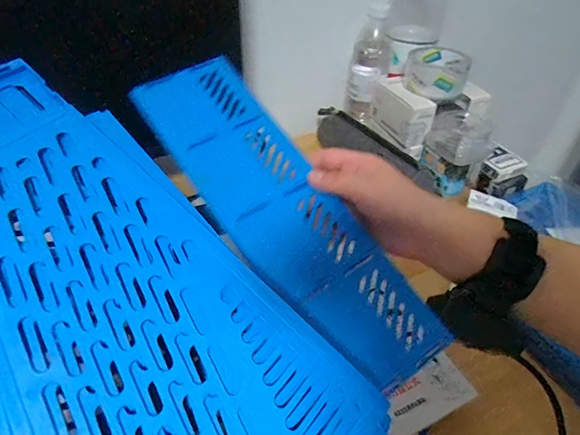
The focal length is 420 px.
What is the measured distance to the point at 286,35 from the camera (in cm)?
89.5

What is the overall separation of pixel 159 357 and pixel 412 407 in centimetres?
25.2

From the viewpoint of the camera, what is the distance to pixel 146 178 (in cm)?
24.6

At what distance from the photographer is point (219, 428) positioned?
0.203 metres

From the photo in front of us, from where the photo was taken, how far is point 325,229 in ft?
1.079

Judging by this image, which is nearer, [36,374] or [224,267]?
[36,374]

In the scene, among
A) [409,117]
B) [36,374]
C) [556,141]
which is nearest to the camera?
[36,374]

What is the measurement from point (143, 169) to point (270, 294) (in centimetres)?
10.7

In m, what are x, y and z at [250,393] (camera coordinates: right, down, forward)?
(-0.020, 0.090, 0.212)

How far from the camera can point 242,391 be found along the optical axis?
0.211m

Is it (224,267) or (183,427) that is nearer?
(183,427)

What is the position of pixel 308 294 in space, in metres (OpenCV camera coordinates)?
(0.014, 0.056, 0.304)

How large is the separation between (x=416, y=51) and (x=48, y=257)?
1.865 feet

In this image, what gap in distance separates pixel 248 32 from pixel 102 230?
794mm

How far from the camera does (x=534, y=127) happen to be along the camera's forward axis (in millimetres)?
1410

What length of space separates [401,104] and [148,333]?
50.0 cm

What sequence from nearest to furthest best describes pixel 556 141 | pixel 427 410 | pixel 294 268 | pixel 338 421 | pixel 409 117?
pixel 338 421 < pixel 294 268 < pixel 427 410 < pixel 409 117 < pixel 556 141

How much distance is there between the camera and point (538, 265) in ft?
0.964

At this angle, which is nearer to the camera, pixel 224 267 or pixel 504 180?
pixel 224 267

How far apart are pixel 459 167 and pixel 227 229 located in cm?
38.0

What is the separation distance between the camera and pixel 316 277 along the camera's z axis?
31.2 centimetres

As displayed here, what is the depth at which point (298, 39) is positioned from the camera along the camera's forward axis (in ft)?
2.917

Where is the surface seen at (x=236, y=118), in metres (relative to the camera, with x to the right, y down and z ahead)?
(-0.048, -0.088, 0.370)
